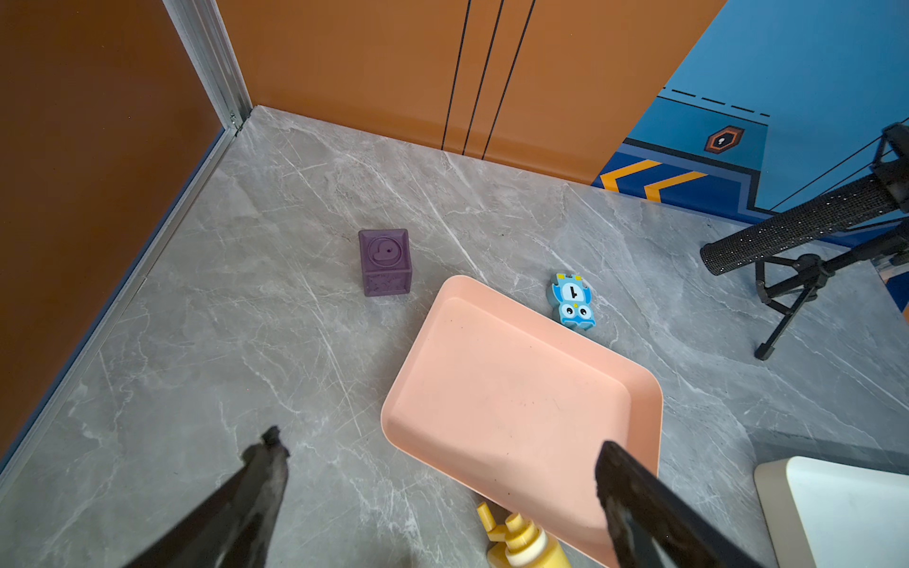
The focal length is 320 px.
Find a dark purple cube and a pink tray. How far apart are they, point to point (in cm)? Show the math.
Dark purple cube: at (383, 245), depth ≈ 35.8 cm
Pink tray: at (509, 399), depth ≈ 35.6 cm
Gap in the image plane ≈ 21.4 cm
Depth gap = 35.8 - 35.6 = 0.2 cm
Total distance = √(gap in the image plane² + depth gap²) = √(21.4² + 0.2²) = 21.4 cm
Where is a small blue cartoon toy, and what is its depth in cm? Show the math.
Position in the image: (569, 297)
Edge pixels: (551, 304), (591, 299)
Apparent size = √((591 - 551)² + (304 - 299)²) = 40 px
Real size ≈ 5.3 cm
Depth = focal length × real size / apparent size = 320 × 5.3 / 40 = 42.4 cm
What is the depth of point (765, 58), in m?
0.384
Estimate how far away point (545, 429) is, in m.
0.348
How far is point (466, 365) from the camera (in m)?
0.365
